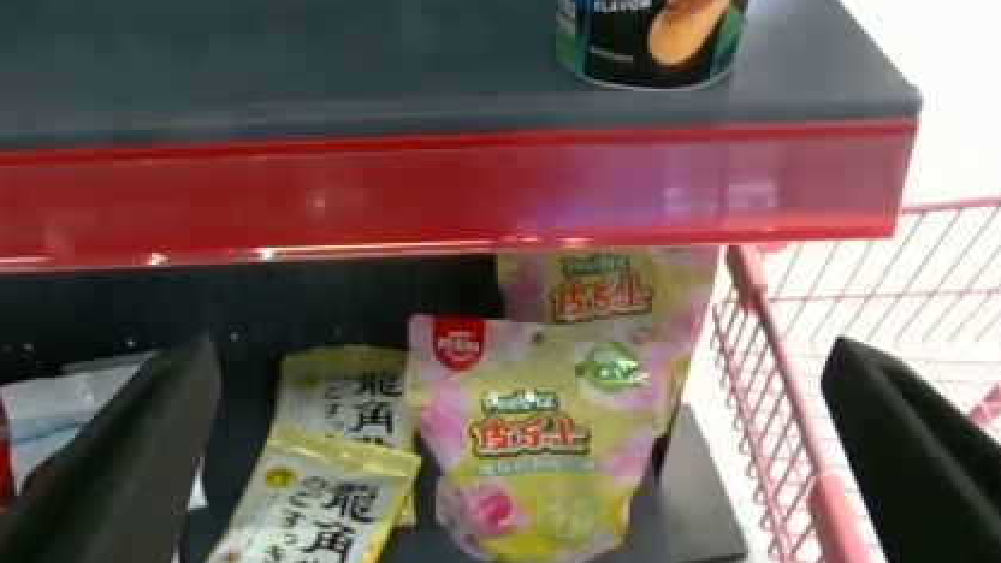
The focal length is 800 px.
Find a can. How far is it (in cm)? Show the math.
Position in the image: (648, 8)
Endpoints: (557, 22), (744, 22)
Apparent size = 744 - 557 = 187 px
Actual size ≈ 6.2 cm
Distance = focal length · actual size / apparent size = 800 · 6.2 / 187 = 26.5 cm
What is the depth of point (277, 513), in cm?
62.9
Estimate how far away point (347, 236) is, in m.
0.276
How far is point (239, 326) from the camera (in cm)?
73.9
